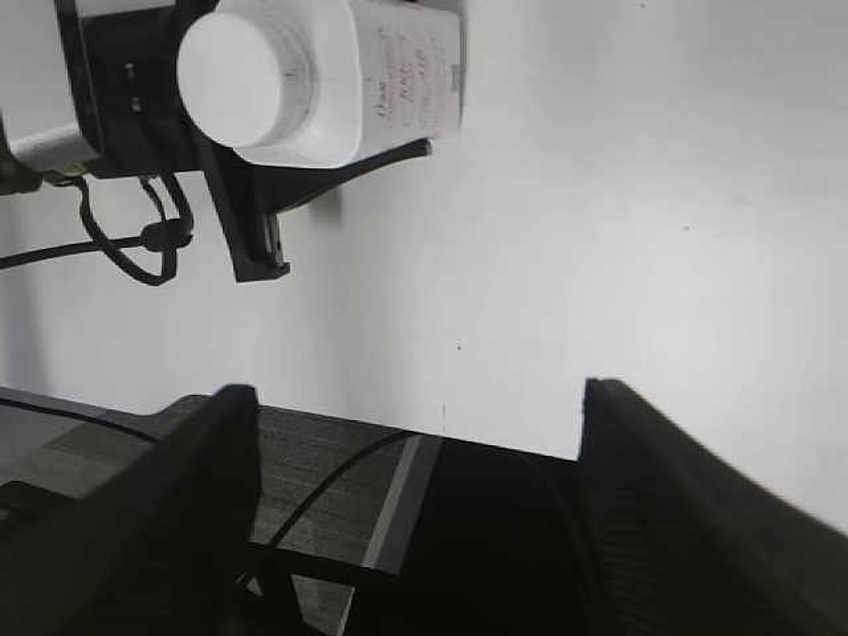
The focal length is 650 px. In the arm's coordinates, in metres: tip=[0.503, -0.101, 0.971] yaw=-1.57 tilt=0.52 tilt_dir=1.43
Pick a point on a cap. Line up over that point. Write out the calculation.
Cap: pixel (253, 80)
Spot straight below the gripper: (630, 218)
Gap right in the image ≈ -0.087 m
Gap up in the image ≈ 0.058 m
Image right, in the arm's axes = (cos(yaw), sin(yaw)) = (cos(-1.57), sin(-1.57)) = (0.001, -1.000)
Image up, in the arm's axes = (-sin(yaw), cos(yaw)) = (1.000, 0.001)
Move = gap right × image right + gap up × image up = -0.087 × (0.001, -1.000) + 0.058 × (1.000, 0.001) = (0.058, 0.087) m
Target = tip + move = (0.503, -0.101) + (0.058, 0.087) = (0.561, -0.014) m
Distance to move = √(0.058² + 0.087²) = 0.105 m
Already lined up (within 0.02 m)? 0.105 ≥ 0.02, so no
